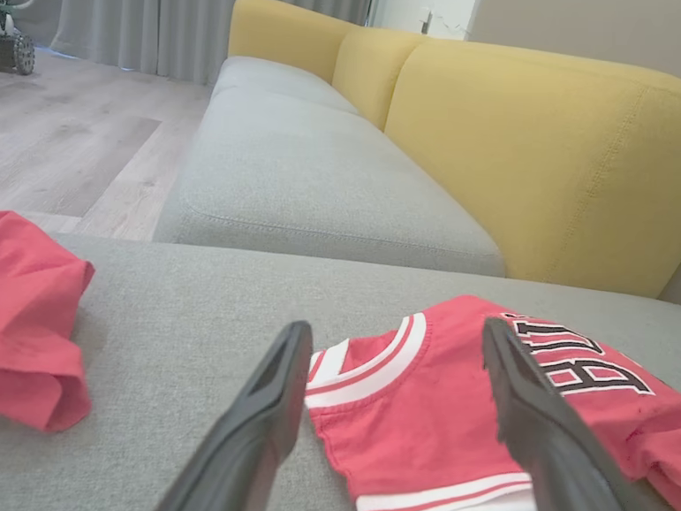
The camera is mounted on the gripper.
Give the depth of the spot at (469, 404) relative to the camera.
0.8 ft
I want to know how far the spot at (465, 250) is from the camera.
2.3 ft
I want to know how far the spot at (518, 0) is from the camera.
4.9 ft
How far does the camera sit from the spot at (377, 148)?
3.5 ft
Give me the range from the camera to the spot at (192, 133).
7.4 ft
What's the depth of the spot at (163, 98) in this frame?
9.3 ft
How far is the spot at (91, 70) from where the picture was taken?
10.2 ft
